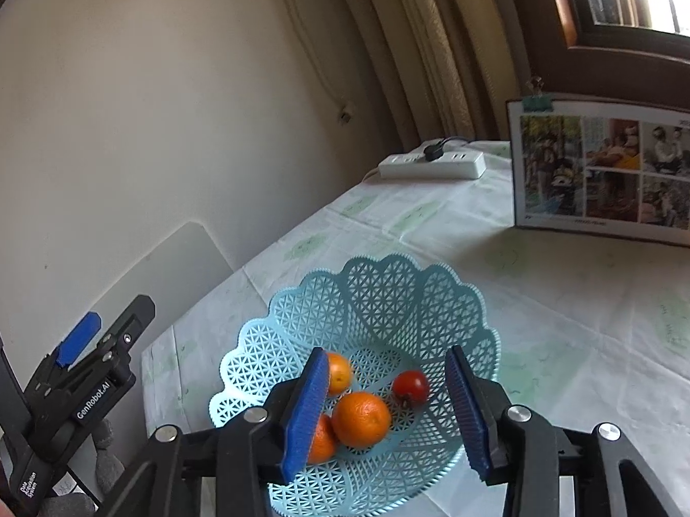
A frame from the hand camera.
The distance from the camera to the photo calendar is 23.7 centimetres.
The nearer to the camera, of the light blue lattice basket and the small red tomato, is the small red tomato.
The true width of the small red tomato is 2.7 centimetres.
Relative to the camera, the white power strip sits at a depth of 48.2 centimetres.
